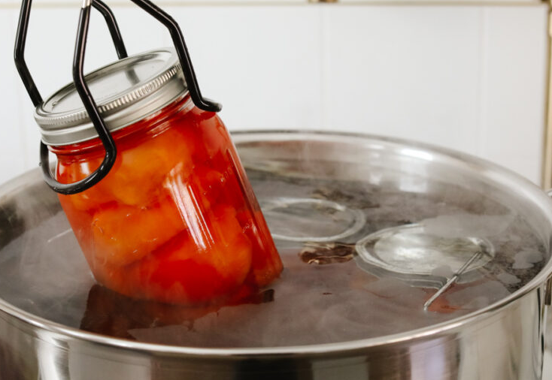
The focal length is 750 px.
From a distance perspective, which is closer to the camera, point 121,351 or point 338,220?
point 121,351

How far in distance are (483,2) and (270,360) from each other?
49cm

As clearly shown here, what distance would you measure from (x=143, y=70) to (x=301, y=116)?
31 centimetres

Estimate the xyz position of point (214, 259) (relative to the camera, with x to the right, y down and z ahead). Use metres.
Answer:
(-0.03, 0.04, 0.40)

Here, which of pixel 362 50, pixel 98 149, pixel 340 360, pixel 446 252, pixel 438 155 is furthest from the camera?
pixel 362 50

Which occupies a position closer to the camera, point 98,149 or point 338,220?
point 98,149

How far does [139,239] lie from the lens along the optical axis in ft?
1.28

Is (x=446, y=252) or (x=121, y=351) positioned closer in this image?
(x=121, y=351)

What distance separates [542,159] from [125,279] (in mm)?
405

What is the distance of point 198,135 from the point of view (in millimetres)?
407

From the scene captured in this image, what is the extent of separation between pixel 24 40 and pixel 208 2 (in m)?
0.33

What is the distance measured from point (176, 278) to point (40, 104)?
0.41ft

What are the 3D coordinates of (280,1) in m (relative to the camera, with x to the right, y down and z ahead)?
(0.00, -0.18, 0.70)

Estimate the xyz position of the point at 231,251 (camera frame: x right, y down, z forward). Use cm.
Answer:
(-2, 3, 41)

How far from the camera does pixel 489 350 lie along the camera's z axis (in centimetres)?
35

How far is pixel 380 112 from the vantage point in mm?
729

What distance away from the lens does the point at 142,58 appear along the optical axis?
0.45 meters

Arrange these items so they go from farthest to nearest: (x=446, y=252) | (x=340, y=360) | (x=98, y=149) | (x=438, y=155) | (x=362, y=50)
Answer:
(x=362, y=50) > (x=438, y=155) > (x=446, y=252) > (x=98, y=149) > (x=340, y=360)

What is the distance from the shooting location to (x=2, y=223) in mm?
507

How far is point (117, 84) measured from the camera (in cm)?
43

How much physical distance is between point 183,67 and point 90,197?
8cm

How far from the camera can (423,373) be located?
33cm

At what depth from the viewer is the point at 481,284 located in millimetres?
432
